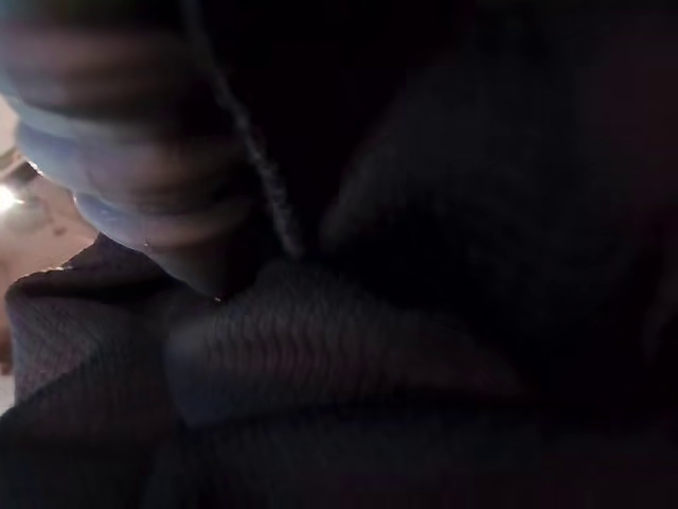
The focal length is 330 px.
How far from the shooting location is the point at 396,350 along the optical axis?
5.5cm

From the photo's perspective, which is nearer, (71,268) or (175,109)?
(175,109)

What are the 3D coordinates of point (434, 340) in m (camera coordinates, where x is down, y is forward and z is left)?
(0.012, 0.056, -0.019)

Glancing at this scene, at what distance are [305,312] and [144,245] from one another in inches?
1.24

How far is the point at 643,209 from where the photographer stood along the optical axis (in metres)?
0.061

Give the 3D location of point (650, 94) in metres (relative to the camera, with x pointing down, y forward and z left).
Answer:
(-0.030, 0.057, -0.057)

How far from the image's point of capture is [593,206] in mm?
63

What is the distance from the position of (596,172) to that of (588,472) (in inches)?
1.99

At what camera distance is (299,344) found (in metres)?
0.055

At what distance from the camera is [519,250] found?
6.6cm

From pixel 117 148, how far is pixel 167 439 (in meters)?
0.047

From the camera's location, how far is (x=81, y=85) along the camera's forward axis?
0.149 feet

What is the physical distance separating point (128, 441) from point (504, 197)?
7.9cm

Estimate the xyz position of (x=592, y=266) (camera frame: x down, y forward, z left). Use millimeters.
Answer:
(-1, 65, -52)

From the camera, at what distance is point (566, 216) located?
64 millimetres

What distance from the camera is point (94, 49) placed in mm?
43

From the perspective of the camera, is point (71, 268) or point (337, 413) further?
point (71, 268)

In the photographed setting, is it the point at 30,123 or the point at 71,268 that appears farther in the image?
the point at 71,268

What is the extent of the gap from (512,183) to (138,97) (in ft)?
0.215

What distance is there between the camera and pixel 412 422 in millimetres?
56

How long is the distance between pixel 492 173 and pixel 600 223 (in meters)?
0.022
